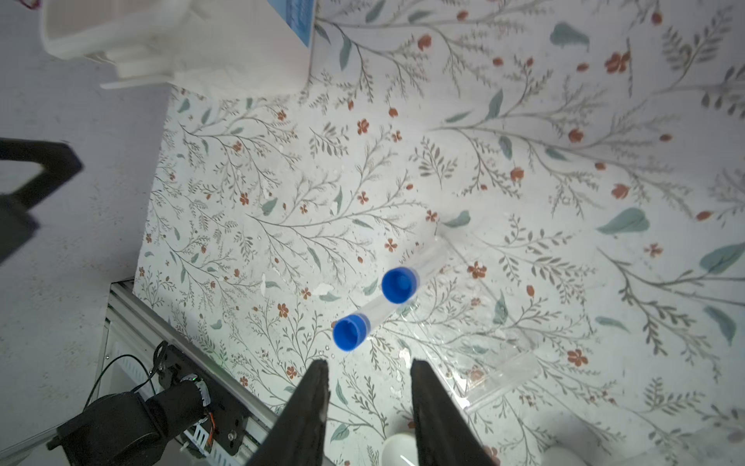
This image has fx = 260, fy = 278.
[request] Measured from the camera, is the blue label closer or farther than the blue cap seen at (399, 279)?
[reply] farther
[request] Is the blue cap seen at (399, 279) left or right of the fingertips from this viewpoint?
[reply] right
[request] Considering only the image, should the blue label be slid left or right to align with the gripper?
[reply] right
[request] Measured from the blue label, is the blue cap seen at (399, 279) up or down in the camera frame?
[reply] down
